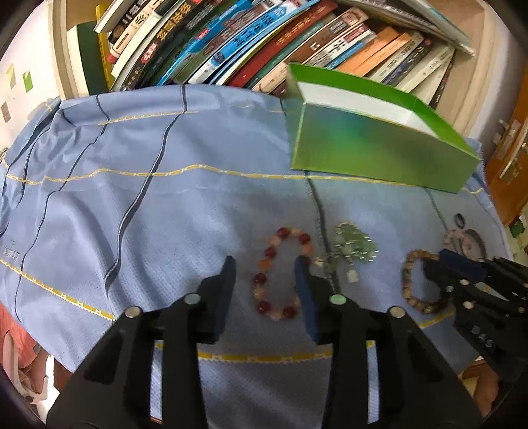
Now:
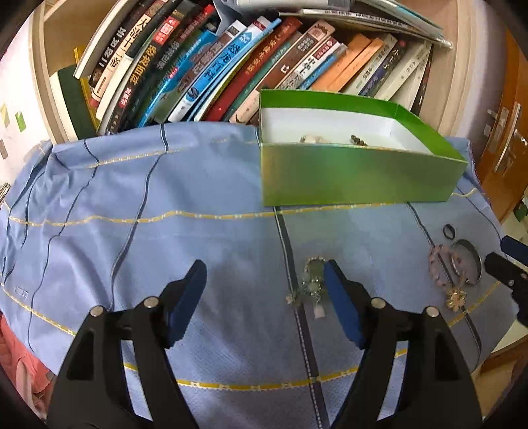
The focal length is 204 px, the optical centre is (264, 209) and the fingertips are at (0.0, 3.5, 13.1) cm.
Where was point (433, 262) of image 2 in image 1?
[447, 244]
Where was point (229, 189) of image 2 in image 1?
[254, 151]
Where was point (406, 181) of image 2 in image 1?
[425, 166]
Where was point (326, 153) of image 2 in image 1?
[360, 124]
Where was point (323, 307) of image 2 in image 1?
[357, 272]
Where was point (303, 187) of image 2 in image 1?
[336, 153]
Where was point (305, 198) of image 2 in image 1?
[334, 167]
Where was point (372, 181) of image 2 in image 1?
[395, 161]
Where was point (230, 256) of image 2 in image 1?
[256, 212]
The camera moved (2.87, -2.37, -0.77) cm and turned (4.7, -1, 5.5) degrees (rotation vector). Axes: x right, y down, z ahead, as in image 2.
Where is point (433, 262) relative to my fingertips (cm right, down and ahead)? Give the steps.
In image 1: (447, 244)
Lens distortion: too large to triangulate
Estimated depth ≈ 15.3 cm
Right of the camera ≈ 17.8 cm
Down from the camera ≈ 5.5 cm
From the fingertips = (right, down, depth) - fingertips = (17.8, 5.5, 15.3) - (0.0, 3.5, 13.1) = (17.8, 2.0, 2.2) cm
Would the fingertips close on that exact spot? no
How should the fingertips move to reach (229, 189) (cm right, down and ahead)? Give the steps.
In image 1: (254, 151)
Lens distortion: small
With the camera's turn undone = (254, 151) rotated by (-4.7, 1, -5.5) degrees = (253, 170)
Parallax in x = 253 - 229 = 24 px
Pixels from centre = 253 - 264 = -11 px
Depth = (focal length * move right - pixels from centre * move ahead) / parallax = (204 * 2.87 - (-11) * (-0.77)) / 24 = (585.48 - 8.47) / 24 = 577.01 / 24 = 24.0 cm
Right of the camera = (x - centre x) * depth / focal length = (229 - 264) * 24.0 / 204 = -4.1 cm
Down from the camera = (y - centre y) * depth / focal length = (189 - 209) * 24.0 / 204 = -2.4 cm
From the fingertips = (right, down, depth) - fingertips = (-4.1, -2.4, 24.0) - (0.0, 3.5, 13.1) = (-4.1, -5.9, 10.9) cm
Would the fingertips close on that exact spot? no
